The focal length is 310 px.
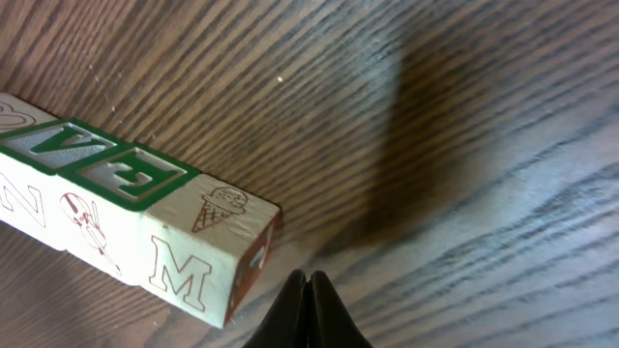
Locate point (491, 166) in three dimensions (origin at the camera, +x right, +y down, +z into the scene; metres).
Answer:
(0.048, -0.002, 0.080)

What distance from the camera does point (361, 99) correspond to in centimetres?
8.4

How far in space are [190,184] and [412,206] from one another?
0.07 meters

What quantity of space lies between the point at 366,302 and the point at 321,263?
0.02 meters

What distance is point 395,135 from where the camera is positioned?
0.09 meters

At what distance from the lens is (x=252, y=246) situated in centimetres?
8.9

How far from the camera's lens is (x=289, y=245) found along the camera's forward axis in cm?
11.1

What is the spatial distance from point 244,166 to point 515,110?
0.08 m

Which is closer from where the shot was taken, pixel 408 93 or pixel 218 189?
pixel 408 93

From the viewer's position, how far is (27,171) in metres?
0.09

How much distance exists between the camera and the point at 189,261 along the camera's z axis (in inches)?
3.33

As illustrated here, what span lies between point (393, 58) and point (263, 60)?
35 mm

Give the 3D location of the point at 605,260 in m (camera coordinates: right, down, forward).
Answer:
(0.077, 0.023, 0.080)

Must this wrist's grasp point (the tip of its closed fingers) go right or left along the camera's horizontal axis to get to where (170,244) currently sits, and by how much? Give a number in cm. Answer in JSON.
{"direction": "left", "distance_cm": 3.6}

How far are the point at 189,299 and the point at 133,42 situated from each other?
81mm

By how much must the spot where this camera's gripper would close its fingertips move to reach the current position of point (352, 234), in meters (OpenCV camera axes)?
(0.015, -0.015, 0.007)

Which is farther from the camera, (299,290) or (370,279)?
(370,279)

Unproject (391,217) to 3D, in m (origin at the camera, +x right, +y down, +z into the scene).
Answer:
(0.026, 0.014, 0.095)

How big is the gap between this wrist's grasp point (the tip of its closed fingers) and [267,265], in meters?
0.03

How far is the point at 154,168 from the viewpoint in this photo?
105 mm

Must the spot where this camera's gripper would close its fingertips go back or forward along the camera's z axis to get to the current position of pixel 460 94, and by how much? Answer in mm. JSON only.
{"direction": "back", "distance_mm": 19}

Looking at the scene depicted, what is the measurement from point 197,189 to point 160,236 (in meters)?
0.02

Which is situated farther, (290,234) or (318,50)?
(290,234)

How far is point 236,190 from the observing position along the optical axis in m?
0.11

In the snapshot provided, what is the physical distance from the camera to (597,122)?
6.9 centimetres
